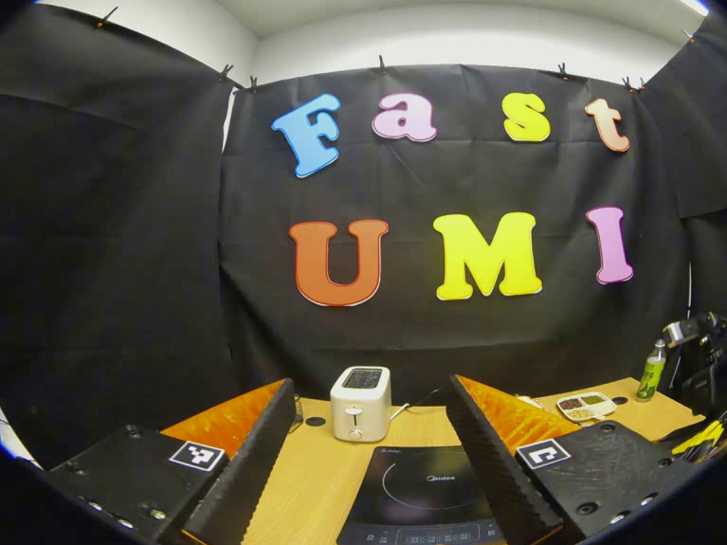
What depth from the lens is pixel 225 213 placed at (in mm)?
975

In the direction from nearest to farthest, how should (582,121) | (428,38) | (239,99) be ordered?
(582,121)
(239,99)
(428,38)

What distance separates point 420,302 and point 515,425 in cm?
79.3

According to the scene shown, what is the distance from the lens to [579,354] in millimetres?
749

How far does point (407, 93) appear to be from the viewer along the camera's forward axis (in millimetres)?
938

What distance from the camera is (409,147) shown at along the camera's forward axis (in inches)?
36.47

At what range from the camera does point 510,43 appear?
1.255 m

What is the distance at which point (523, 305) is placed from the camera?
0.814 meters

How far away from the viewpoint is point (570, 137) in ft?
2.683

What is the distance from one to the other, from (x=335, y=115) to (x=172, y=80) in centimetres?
64.0

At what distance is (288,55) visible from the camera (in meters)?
1.618

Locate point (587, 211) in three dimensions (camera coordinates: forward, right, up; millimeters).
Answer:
(790, 744, 215)

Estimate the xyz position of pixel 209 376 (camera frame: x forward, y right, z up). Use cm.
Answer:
(78.0, -46.4, -36.3)

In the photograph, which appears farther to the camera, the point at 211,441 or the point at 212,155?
the point at 212,155

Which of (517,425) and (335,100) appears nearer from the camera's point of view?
(517,425)

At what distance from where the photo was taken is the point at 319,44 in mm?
1578

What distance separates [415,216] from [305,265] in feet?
1.249

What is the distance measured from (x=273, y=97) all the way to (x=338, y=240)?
0.737 metres

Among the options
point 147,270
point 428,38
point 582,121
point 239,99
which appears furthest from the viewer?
point 428,38

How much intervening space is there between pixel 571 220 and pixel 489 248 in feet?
1.034

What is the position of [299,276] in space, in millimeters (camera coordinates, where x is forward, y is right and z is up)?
(924, -197, -15)

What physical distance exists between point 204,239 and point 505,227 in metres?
0.936

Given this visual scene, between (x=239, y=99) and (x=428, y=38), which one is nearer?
(x=239, y=99)
